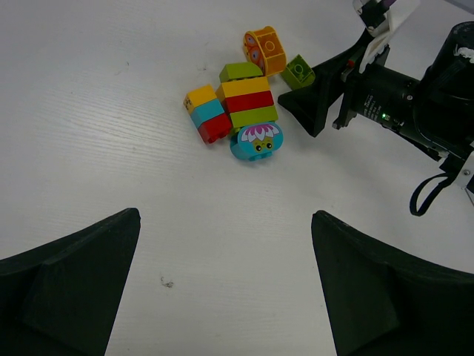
**Would a small leftward shift of the gripper, as seen by the wrist camera, take it toward or away from the lime green brick at pixel (298, 74)?**
away from

**If you cropped inward from the right edge of this photo, which would be cut off first, the yellow brick at pixel (204, 94) or the lime green brick at pixel (298, 74)?**
the lime green brick

